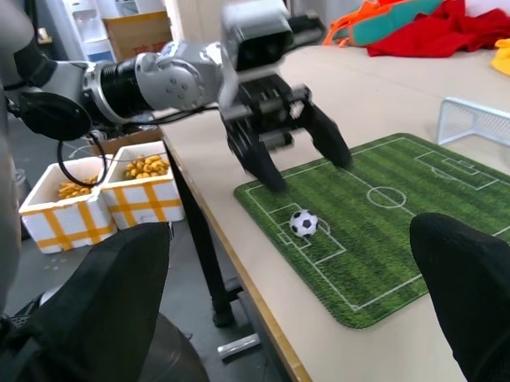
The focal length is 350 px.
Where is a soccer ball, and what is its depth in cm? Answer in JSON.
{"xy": [304, 223], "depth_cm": 28.2}
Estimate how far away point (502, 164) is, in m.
0.35
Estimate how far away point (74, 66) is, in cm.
35.3
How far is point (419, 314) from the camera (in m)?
0.21
